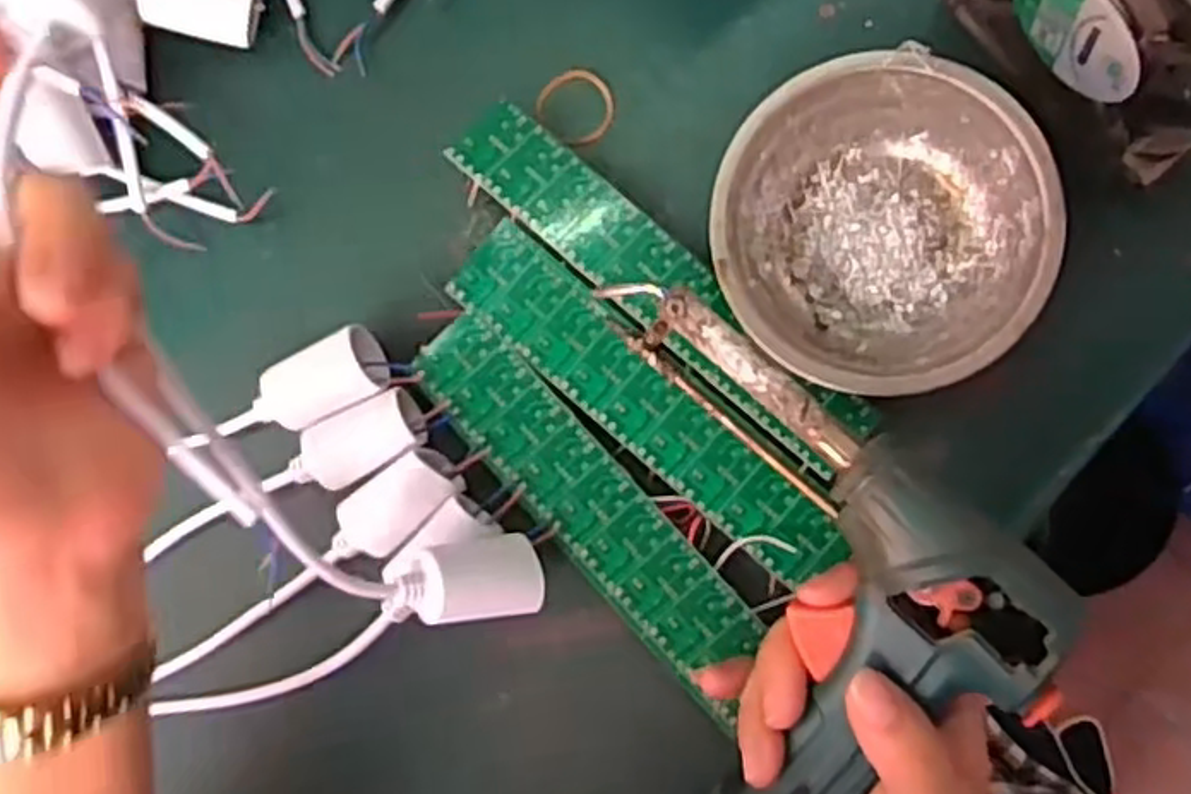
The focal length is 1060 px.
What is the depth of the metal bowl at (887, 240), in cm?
41.6
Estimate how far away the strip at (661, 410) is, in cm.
42.6
